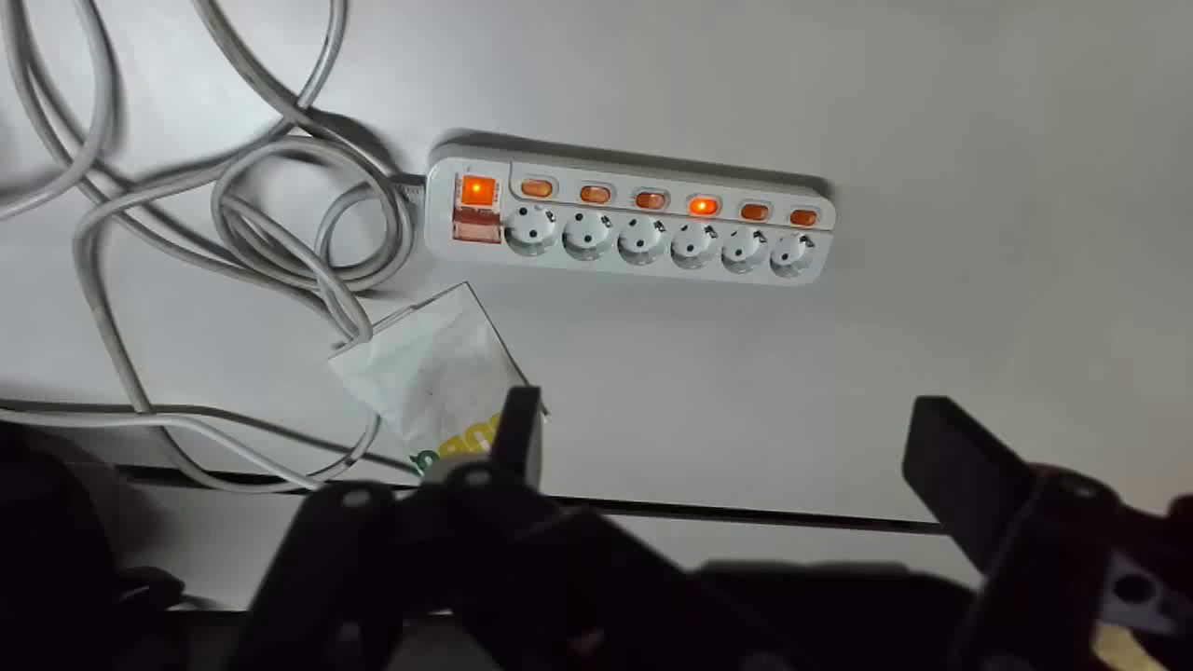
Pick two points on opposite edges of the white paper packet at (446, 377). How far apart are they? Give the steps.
Actual size ≈ 11.7 cm
Edge pixels: (382, 419), (502, 342)
Size in the image = sqrt((502 - 382)^2 + (419 - 342)^2) = 143 px
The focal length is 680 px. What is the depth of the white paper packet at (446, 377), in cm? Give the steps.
Depth = focal length * actual size / size in the image = 680 * 11.7 / 143 = 55.6 cm
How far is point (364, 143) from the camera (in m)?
0.476
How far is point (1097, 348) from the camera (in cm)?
71.9
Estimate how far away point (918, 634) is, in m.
0.084
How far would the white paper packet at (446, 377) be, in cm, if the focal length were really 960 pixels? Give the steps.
Depth = focal length * actual size / size in the image = 960 * 11.7 / 143 = 78.5 cm
